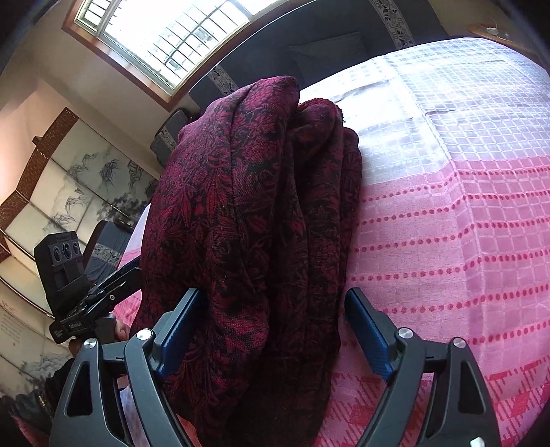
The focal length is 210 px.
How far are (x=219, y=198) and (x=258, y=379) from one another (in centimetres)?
9.9

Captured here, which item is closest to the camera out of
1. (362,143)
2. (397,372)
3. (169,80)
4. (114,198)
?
(397,372)

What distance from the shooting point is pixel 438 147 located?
0.382 ft

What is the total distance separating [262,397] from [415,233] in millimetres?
133

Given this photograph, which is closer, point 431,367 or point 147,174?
point 431,367

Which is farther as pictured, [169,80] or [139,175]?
[139,175]

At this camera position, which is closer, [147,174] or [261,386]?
[261,386]

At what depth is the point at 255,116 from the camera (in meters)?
0.102

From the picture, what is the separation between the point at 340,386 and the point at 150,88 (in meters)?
1.991

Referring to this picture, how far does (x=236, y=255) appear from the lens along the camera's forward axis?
87 mm

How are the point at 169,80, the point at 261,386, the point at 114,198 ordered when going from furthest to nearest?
the point at 114,198 → the point at 169,80 → the point at 261,386

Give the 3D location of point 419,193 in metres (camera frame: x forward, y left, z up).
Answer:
(0.116, -0.097, 0.027)

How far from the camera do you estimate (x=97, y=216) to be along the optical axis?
4.987 feet

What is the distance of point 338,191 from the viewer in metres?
0.122

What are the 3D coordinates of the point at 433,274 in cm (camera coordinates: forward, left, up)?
(8.9, -8.6, -2.2)

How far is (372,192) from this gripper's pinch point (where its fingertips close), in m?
0.099

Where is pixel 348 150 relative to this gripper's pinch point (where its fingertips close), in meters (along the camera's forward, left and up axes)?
(0.018, -0.056, 0.101)

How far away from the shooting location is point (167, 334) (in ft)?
0.233

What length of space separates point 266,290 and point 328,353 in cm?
5.2

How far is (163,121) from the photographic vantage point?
149.6 cm

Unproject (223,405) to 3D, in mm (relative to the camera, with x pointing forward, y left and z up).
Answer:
(85, 27, -93)

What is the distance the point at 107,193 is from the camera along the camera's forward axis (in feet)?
5.181

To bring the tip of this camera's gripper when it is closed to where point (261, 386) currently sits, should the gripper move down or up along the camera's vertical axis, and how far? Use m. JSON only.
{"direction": "down", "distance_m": 0.051}

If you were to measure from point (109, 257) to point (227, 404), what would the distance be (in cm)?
179.8

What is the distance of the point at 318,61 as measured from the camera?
27.93 inches

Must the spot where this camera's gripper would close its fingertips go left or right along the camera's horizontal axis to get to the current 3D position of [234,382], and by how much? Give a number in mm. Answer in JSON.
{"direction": "left", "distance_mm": 20}

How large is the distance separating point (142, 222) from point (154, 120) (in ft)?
4.533
